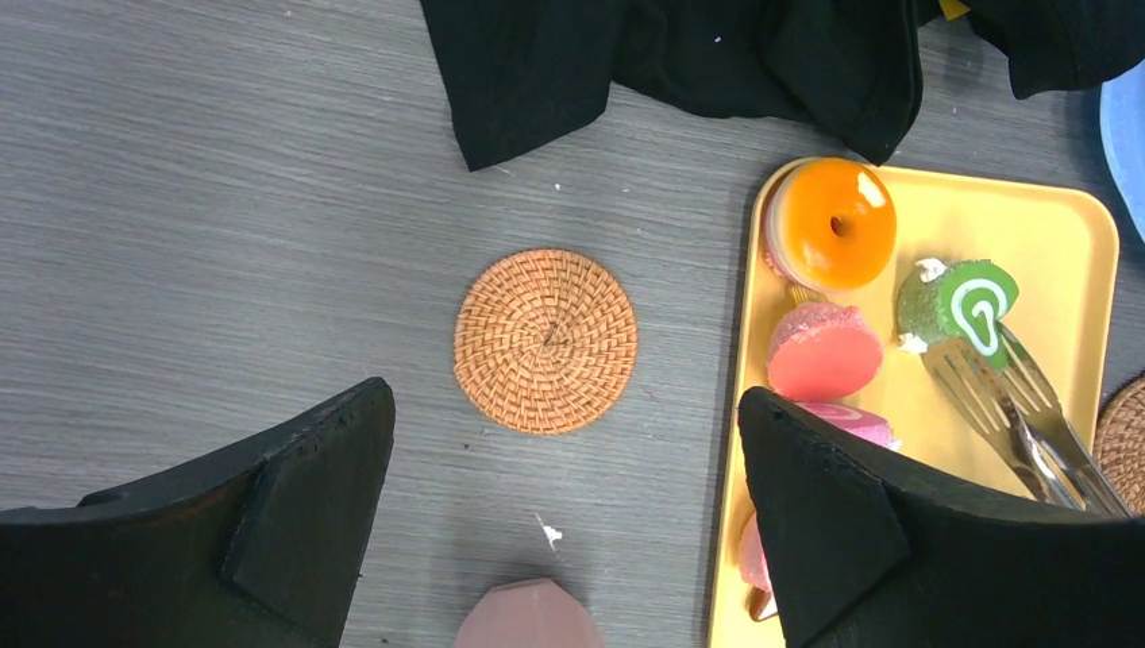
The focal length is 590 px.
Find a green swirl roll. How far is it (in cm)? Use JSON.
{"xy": [962, 300], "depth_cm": 30.0}
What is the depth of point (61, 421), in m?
0.289
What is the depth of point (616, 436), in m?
0.321
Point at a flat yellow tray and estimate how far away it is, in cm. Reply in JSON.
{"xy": [1074, 270], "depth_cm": 34.2}
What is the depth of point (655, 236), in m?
0.316
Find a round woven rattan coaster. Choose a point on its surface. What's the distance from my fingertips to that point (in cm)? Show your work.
Where the fingertips would meet: pixel (562, 397), depth ≈ 14.9 cm
Round woven rattan coaster: pixel (546, 340), depth ≈ 30.8 cm
Ahead = object depth − fingertip depth = 30.8 − 14.9 = 15.9 cm
Right of the fingertips ≈ -1.1 cm
Down from the fingertips ≈ -1.1 cm
Straight-line distance = √(ahead² + right² + down²) = √(15.9² + (-1.1)² + (-1.1)²) = 16.0 cm
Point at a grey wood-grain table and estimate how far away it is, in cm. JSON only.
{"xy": [203, 203], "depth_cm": 29.0}
